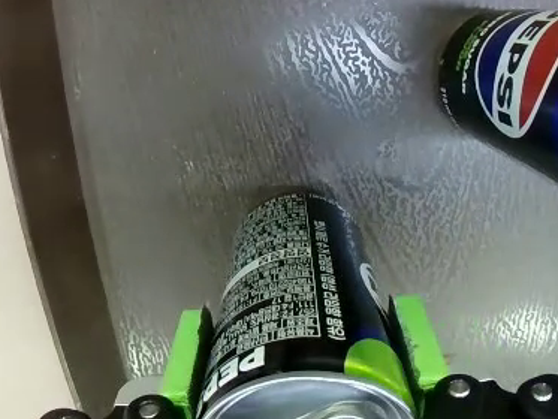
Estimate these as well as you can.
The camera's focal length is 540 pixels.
how far away is the point at (421, 26) from the camera in this shot
Use centimeters. Just the number.
Answer: 19.5
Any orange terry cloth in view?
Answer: no
